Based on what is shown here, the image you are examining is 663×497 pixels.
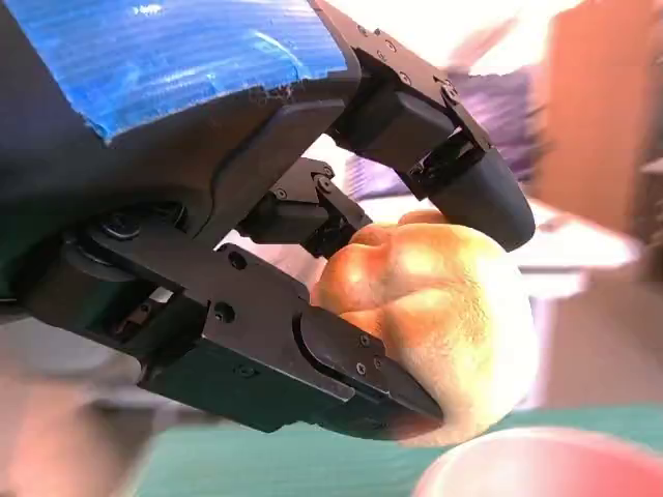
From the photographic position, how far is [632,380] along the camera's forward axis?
173.0cm

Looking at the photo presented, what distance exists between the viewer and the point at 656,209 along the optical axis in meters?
2.58

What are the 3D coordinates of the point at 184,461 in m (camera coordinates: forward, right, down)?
(0.410, -0.148, 0.214)

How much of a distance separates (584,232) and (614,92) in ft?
6.94

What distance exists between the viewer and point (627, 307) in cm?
245.9

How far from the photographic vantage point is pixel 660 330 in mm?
2148

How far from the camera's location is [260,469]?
1.298ft

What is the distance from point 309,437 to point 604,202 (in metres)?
3.06

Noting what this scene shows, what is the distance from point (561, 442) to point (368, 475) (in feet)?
0.58

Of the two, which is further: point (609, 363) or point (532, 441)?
point (609, 363)

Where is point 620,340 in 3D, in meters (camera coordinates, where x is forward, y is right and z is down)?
(2.068, 1.490, 0.458)

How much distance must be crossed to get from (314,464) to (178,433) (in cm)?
16.2

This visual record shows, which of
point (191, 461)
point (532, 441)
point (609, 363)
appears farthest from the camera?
point (609, 363)

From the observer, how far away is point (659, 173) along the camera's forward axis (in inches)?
99.08

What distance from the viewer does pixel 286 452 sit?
0.42m

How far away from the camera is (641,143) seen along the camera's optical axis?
253.6 centimetres

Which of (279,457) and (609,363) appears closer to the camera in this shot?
(279,457)

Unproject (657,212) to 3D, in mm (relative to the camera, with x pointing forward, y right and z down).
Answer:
(2580, 2099, -246)

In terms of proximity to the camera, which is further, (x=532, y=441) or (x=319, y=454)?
(x=319, y=454)

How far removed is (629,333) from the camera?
213.7 cm

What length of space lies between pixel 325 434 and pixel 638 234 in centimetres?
305.5

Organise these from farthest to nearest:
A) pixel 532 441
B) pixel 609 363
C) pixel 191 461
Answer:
pixel 609 363, pixel 191 461, pixel 532 441

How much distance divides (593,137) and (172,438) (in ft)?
10.29
